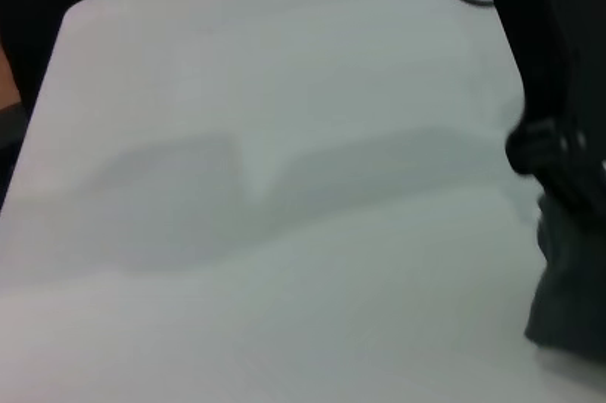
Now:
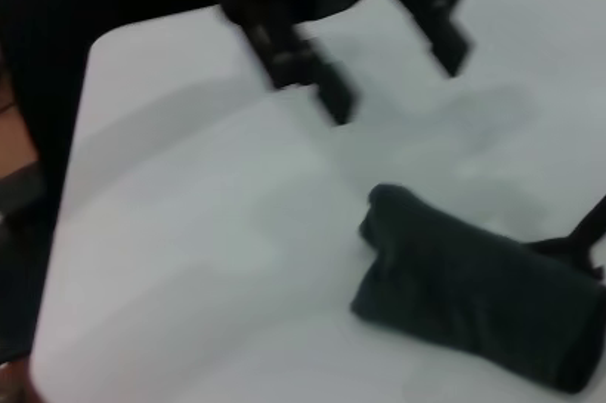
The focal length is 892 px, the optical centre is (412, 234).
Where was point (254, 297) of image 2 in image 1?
[195, 310]
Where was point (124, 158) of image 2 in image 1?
[84, 142]
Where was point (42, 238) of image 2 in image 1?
hidden
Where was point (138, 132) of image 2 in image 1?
[101, 114]
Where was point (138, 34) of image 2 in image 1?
[116, 5]
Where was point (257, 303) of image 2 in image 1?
[197, 317]
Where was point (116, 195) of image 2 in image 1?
[69, 182]
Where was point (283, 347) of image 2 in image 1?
[216, 369]
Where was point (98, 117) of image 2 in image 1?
[63, 93]
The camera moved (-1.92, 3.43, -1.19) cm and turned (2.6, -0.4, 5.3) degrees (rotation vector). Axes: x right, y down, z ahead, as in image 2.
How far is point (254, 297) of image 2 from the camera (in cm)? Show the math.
In image 1: (195, 310)
Lens distortion: small
Corrected for the turn = (195, 310) rotated by (-2.6, 0.4, -5.3) degrees = (210, 370)
Disparity in y = 370 - 297 = 73 px
Pixels from centre = 370 - 234 = 136 px
Depth = (focal length * move down - pixels from centre * move ahead) / disparity = (892 * 3.43 - 136 * (-1.19)) / 73 = (3059.56 - (-161.84)) / 73 = 3221.4 / 73 = 44.1 cm
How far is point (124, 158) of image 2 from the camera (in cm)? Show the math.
In image 1: (84, 142)
Lens distortion: small
Corrected for the turn = (84, 142) rotated by (-2.6, 0.4, -5.3) degrees = (87, 213)
Disparity in y = 213 - 158 = 55 px
Pixels from centre = 213 - 234 = -21 px
Depth = (focal length * move down - pixels from centre * move ahead) / disparity = (892 * 3.43 - (-21) * (-1.19)) / 55 = (3059.56 - 24.99) / 55 = 3034.57 / 55 = 55.2 cm
